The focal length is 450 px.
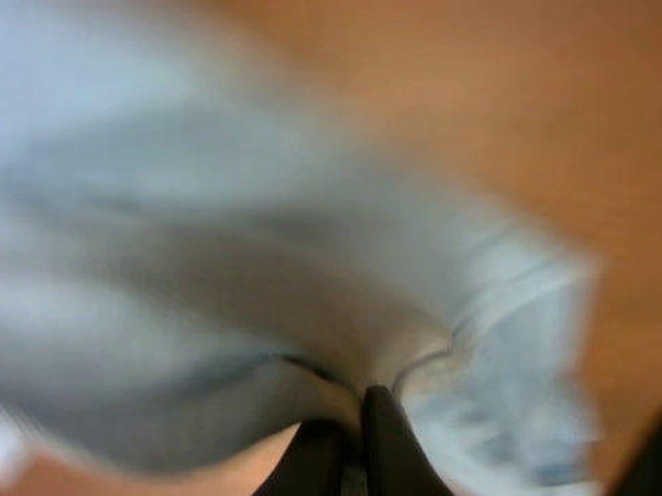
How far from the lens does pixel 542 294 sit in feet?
0.836

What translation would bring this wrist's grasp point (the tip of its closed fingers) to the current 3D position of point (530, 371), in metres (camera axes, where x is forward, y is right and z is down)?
(0.169, 0.116, 0.040)

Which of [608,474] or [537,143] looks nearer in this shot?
[537,143]

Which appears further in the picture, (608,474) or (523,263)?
(608,474)

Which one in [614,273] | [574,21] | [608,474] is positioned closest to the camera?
[574,21]

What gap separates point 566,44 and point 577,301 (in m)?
0.145

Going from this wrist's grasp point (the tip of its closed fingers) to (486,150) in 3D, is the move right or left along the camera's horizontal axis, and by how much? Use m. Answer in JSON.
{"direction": "right", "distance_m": 0.082}

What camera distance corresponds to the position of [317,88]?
24.4 cm

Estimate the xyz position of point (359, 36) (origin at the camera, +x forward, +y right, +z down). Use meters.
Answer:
(0.238, 0.015, -0.113)

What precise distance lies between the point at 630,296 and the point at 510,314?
7.5cm

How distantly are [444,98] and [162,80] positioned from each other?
5.91 inches

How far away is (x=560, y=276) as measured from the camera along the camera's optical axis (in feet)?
0.834

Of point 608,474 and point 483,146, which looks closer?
point 483,146

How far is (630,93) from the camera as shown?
0.235m

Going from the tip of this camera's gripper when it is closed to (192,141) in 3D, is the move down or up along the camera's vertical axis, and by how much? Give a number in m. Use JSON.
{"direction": "up", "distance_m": 0.091}

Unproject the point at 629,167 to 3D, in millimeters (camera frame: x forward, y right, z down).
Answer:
(243, 169, -46)

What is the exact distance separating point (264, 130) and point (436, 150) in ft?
0.312

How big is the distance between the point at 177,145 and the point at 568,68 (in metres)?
0.214

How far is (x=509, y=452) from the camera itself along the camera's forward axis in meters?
0.269

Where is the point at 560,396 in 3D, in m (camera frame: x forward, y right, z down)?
(0.269, 0.142, 0.092)

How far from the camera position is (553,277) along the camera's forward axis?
25.4 centimetres

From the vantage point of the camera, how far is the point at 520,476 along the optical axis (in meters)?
0.274

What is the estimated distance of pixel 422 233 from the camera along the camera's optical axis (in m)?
0.250

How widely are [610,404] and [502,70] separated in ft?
0.701

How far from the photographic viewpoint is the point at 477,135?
244 millimetres

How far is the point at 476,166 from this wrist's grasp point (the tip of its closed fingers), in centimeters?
18.9

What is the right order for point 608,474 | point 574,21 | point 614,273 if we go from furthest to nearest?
point 608,474, point 614,273, point 574,21
